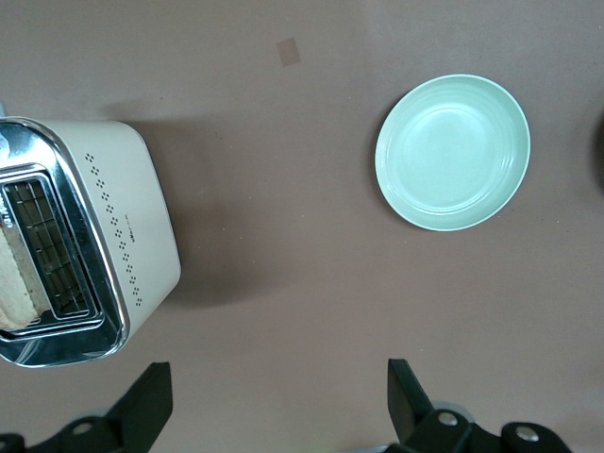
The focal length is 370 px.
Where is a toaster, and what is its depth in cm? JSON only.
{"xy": [89, 254], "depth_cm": 34.7}
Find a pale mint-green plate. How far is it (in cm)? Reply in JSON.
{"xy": [454, 150], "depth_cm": 48.5}
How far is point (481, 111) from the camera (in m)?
0.470
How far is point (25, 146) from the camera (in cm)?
31.7
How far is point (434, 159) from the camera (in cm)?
48.8
